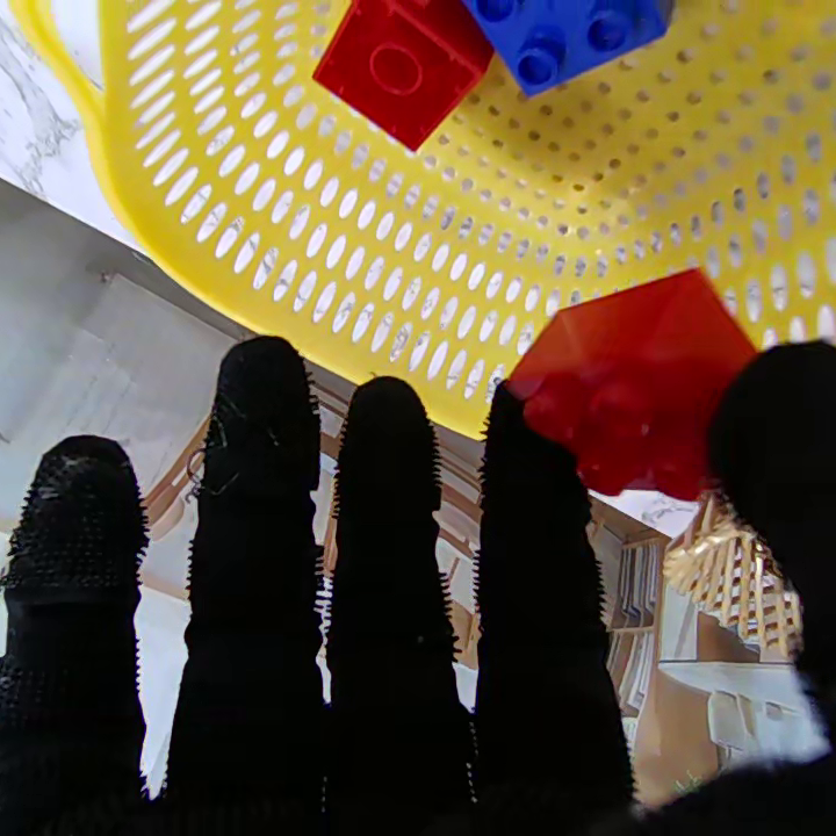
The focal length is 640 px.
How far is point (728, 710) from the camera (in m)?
0.972
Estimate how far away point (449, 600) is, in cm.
68.3
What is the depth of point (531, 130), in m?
0.171
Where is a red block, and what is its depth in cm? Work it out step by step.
Location: (633, 384)
Endpoints: (575, 454), (729, 312)
Size in pixels = √((729 − 575)² + (454 − 312)²) = 209 px
Physical size ≈ 2.9 cm
Distance = focal length × physical size / size in pixels = 640 × 2.9 / 209 = 8.9 cm
